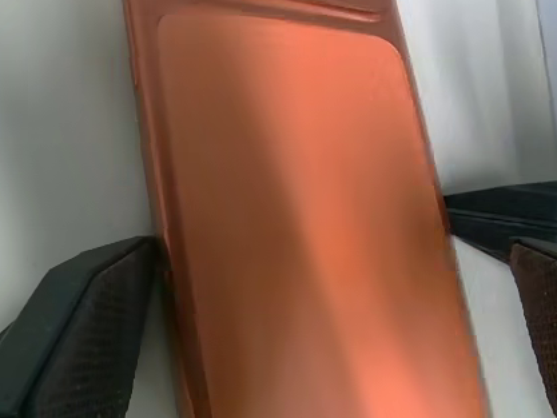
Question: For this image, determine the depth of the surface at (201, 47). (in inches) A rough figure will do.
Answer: 4 in

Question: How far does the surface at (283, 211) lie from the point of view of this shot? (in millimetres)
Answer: 101 mm

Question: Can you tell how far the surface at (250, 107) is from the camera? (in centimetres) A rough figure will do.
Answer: 10 cm

